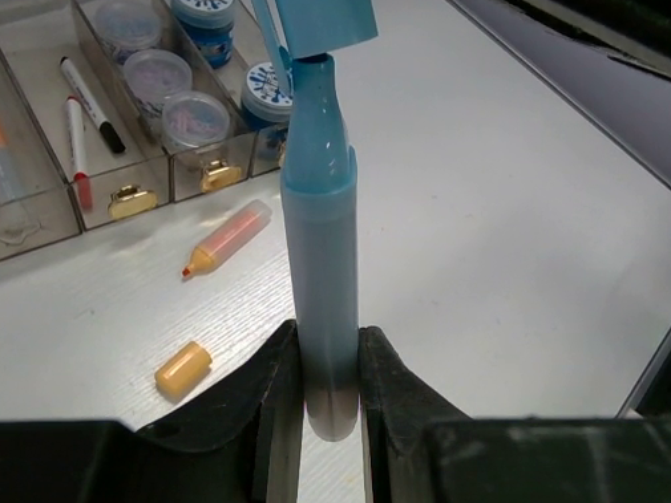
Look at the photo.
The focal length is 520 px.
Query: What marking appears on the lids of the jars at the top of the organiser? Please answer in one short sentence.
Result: The white lids bear a dark blue splash-like design.
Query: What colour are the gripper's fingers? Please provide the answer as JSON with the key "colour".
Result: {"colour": "black"}
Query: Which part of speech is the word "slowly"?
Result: An adverb
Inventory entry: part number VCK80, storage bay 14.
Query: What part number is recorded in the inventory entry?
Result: VCK80
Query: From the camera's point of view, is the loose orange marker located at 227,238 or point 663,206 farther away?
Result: point 663,206
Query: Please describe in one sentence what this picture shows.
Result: A gripper holds a translucent blue tube above a pale surface, with a clear divided organiser containing pens and small tubs nearby.
